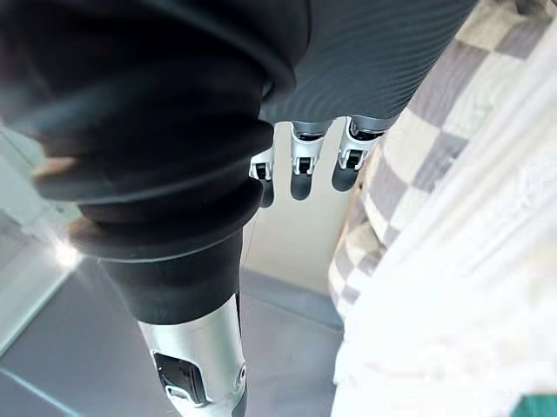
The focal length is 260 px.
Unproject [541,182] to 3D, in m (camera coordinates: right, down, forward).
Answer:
(0.250, -0.032, 0.238)

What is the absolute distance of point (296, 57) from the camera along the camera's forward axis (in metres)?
0.063

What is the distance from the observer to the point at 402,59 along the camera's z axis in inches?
2.94

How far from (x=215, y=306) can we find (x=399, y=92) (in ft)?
0.301

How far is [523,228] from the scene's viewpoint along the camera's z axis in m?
0.253

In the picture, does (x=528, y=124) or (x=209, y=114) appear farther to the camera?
(x=528, y=124)

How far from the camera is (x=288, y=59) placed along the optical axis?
6.1 cm

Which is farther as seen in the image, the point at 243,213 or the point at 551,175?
the point at 551,175

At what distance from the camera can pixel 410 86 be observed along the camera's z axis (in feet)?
0.293

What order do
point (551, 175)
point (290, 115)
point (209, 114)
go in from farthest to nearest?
point (551, 175) > point (290, 115) > point (209, 114)

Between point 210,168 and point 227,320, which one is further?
point 227,320

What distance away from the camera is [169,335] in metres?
0.069

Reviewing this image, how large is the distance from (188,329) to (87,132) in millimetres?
52

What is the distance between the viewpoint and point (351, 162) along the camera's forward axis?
0.536ft

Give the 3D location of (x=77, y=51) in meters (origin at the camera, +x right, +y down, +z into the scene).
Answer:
(-0.029, -0.025, 0.039)

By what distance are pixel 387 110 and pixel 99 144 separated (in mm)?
99

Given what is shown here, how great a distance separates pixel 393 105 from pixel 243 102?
0.071m

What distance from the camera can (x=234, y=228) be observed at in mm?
62

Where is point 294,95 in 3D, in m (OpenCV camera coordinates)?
(0.007, -0.040, 0.085)

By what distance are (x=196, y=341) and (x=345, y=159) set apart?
13.3 cm

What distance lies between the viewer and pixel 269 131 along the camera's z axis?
6.4 cm

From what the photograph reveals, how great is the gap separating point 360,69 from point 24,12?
2.94 inches

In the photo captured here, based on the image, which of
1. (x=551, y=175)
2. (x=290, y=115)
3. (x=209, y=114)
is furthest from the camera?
(x=551, y=175)
